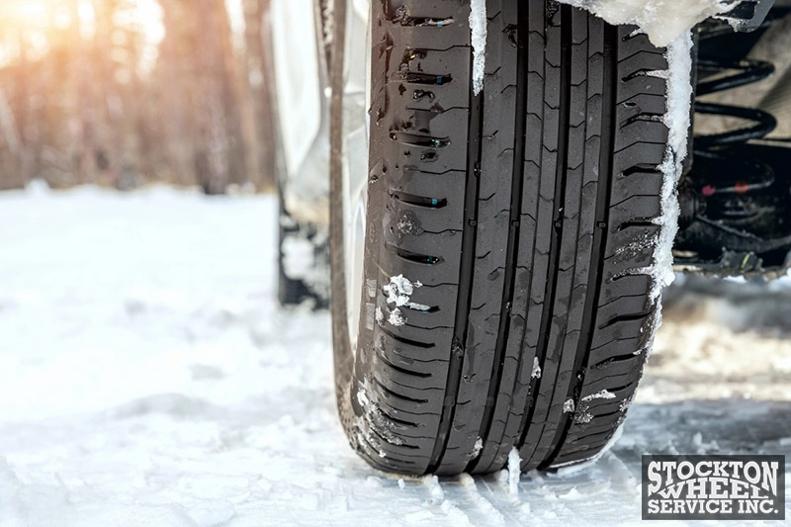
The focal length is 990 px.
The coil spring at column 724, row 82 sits 872mm from the camera.
